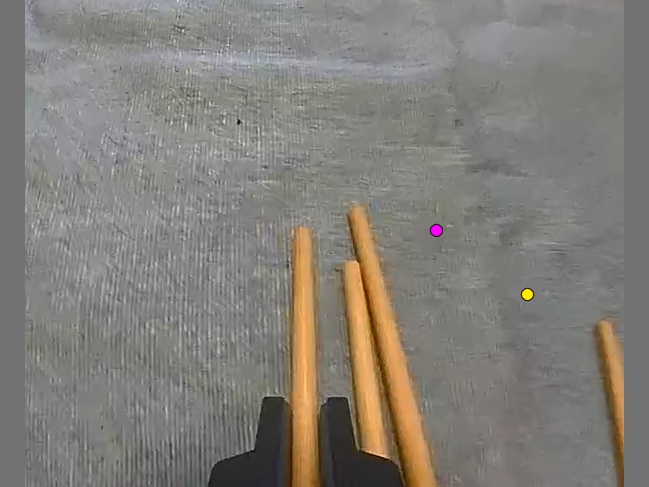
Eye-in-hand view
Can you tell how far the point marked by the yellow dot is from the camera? 15.8 cm
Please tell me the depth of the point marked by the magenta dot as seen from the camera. 16.2 cm
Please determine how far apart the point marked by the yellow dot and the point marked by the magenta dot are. 3.6 cm
